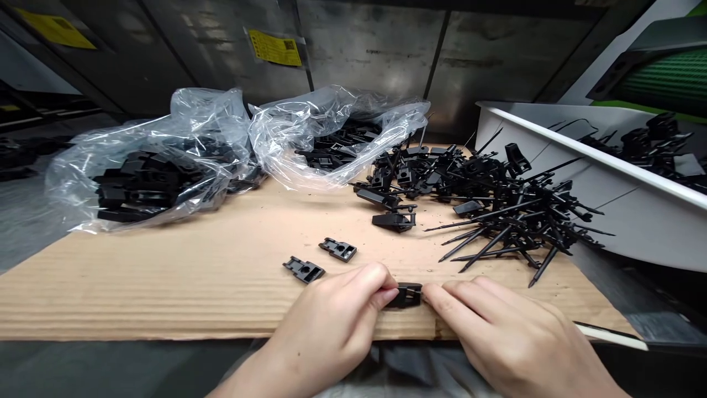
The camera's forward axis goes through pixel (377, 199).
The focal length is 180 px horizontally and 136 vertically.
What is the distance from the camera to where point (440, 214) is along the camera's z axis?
24.4cm

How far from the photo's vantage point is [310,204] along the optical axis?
24.7 cm

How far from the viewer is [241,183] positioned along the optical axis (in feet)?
0.834

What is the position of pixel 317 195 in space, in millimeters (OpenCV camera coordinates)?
(-90, -7, 262)

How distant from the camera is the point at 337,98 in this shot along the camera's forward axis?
0.309m

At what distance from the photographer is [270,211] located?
0.766 ft

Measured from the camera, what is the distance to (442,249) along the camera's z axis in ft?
0.656

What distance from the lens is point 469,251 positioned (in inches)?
7.85

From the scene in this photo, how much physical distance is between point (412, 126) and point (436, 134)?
11.47 inches

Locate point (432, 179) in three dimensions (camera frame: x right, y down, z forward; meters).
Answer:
(0.069, -0.032, 0.220)

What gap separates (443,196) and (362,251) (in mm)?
158

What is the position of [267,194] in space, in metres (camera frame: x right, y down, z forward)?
(-0.162, -0.008, 0.257)

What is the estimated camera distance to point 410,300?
156 millimetres

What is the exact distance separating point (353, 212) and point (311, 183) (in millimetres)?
73

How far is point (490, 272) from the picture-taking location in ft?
0.599

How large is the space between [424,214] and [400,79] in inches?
20.67

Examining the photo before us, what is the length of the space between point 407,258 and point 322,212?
131mm
